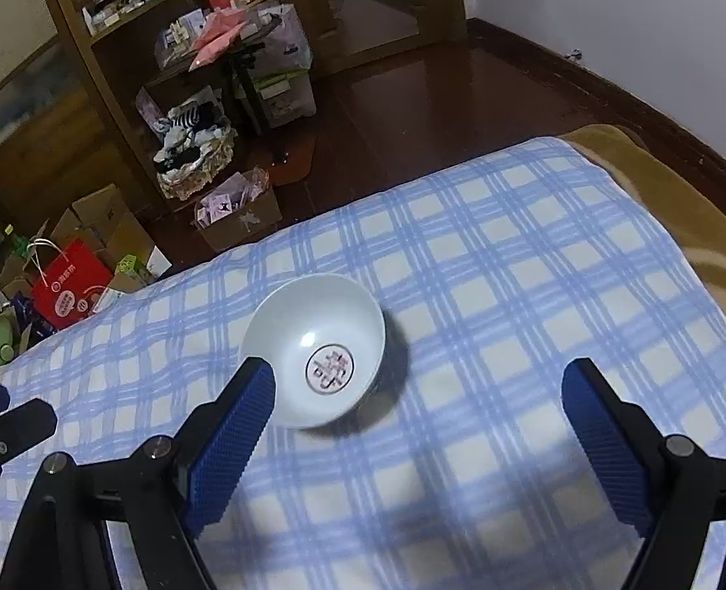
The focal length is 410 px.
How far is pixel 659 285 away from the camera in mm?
263

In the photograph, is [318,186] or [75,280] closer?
[75,280]

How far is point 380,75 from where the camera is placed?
162.2 cm

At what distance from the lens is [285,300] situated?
31.1cm

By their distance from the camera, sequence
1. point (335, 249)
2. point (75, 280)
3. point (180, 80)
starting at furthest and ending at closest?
point (180, 80)
point (75, 280)
point (335, 249)

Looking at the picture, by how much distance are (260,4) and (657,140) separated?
1.510 m

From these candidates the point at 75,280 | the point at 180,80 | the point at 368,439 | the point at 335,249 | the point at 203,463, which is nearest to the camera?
the point at 203,463

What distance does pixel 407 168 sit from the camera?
3.819 ft

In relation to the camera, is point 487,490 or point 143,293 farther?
point 143,293

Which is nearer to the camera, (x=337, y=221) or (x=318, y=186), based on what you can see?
(x=337, y=221)

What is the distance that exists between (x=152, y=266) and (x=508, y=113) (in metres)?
1.301

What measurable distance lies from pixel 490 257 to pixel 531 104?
1.240m

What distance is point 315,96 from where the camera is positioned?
161.9 centimetres

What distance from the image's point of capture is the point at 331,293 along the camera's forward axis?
11.91 inches

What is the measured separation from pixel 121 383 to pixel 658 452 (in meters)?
0.445

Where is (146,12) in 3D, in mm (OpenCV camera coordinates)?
(-765, -889, 963)

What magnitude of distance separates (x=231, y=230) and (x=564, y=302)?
991mm

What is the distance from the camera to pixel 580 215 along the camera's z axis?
322 mm

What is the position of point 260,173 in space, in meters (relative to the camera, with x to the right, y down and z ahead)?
(-0.298, -0.336, 1.097)

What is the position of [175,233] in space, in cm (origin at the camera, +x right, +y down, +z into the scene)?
(-64.3, -19.0, 126.3)

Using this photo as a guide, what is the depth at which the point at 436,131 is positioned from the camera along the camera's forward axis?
126.2cm

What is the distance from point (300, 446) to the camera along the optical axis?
0.283 meters

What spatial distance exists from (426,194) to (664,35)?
1.022m
